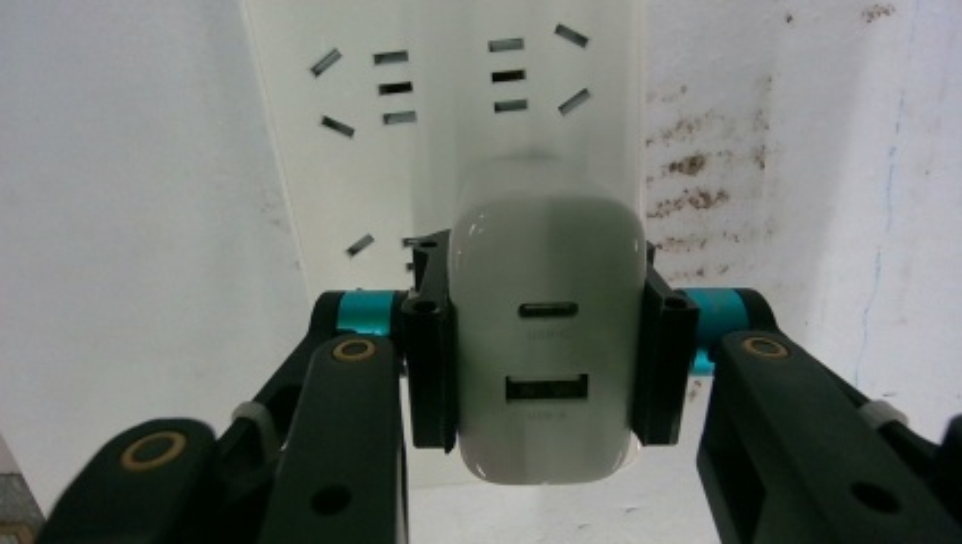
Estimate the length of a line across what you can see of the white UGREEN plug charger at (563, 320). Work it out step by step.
Actual size ≈ 3.2 cm
Edge pixels: (457, 320), (638, 320)
Size in the image = 638 − 457 = 181 px
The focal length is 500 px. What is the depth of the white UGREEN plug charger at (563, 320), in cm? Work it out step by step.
Distance = focal length × actual size ÷ size in the image = 500 × 3.2 ÷ 181 = 8.8 cm
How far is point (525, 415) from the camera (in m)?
0.090
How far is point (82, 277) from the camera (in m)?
0.155
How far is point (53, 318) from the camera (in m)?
0.159
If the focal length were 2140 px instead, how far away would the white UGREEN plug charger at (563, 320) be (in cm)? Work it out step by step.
Distance = focal length × actual size ÷ size in the image = 2140 × 3.2 ÷ 181 = 37.8 cm
